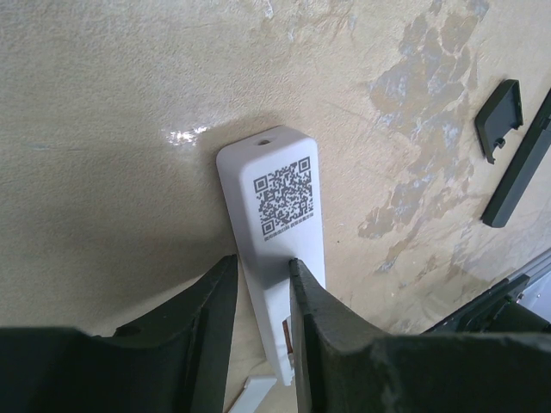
> How far is the white remote at 277,202 from the surface at 319,392?
1) 78 mm
2) 42 mm
3) 144 mm
1) 78 mm
> Report the depth value at the white remote at 277,202.
1) 125 mm
2) 190 mm
1) 125 mm
> Less than 70 mm between the lens and the table at 103,129?
1) Yes
2) No
2) No
> How far does the surface at 319,392 lie from the point of view of this shot?
1) 55 mm
2) 85 mm
3) 130 mm
1) 55 mm
> distance camera the surface at 249,181
1) 114 mm
2) 42 mm
3) 69 mm
1) 114 mm
> How long would a straight line from the table at 103,129 to the surface at 249,181 be?
1) 47 mm
2) 27 mm
3) 80 mm
1) 47 mm
> Can you see whether the surface at 465,274 or the surface at 51,163 is farther from the camera?
1) the surface at 51,163
2) the surface at 465,274
2) the surface at 465,274
> Could you estimate how far the surface at 135,181 is from the camera?
1) 113 mm
2) 58 mm
1) 113 mm
